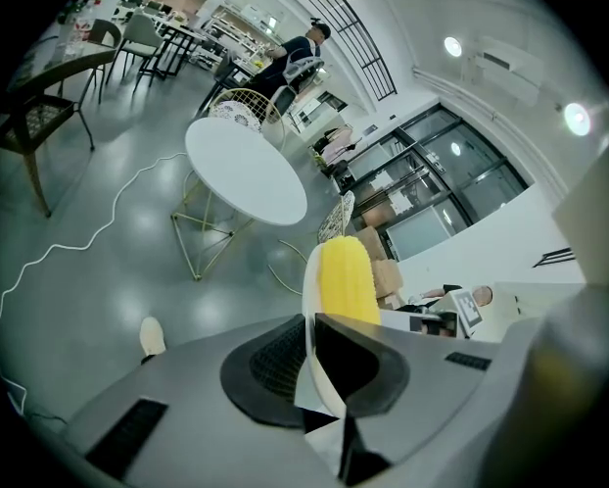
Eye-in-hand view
lens-to-spot at pixel (268, 252) distance (meters)	1.22
lens-to-spot at pixel (392, 238) distance (meters)	3.46
lens-to-spot at pixel (302, 239) distance (meters)	1.72
lens-to-spot at pixel (388, 244) distance (meters)	3.49
lens-to-spot at pixel (339, 187) distance (meters)	4.66
